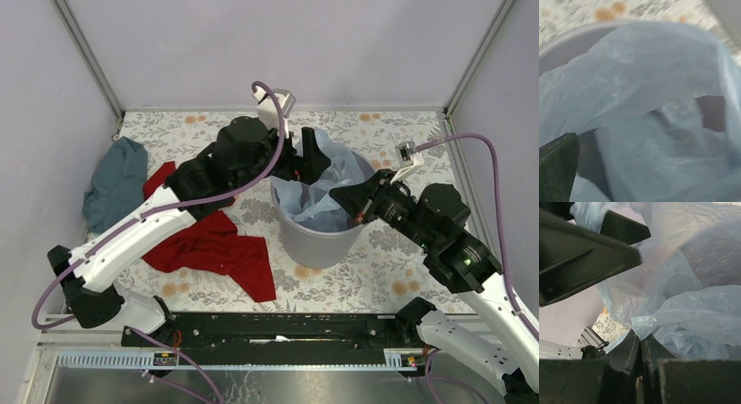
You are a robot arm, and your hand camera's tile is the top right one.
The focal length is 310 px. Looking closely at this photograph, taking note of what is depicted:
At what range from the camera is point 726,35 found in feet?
2.292

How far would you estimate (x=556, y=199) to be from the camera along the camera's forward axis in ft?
0.402

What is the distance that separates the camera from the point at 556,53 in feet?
0.880

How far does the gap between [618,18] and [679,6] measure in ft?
0.505

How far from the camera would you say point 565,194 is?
0.132 metres

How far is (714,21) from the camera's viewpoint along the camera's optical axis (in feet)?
2.304

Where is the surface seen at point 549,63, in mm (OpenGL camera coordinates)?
(-75, 31, -265)

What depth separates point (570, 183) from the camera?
0.140m

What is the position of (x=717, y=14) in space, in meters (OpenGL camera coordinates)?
(0.185, 0.207, -0.714)

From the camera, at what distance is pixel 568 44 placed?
274mm

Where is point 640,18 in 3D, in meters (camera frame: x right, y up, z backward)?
(0.002, 0.169, -0.636)

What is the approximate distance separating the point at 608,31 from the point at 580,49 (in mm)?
30

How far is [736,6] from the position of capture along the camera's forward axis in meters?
0.737

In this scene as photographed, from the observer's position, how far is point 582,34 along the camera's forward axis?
10.94 inches
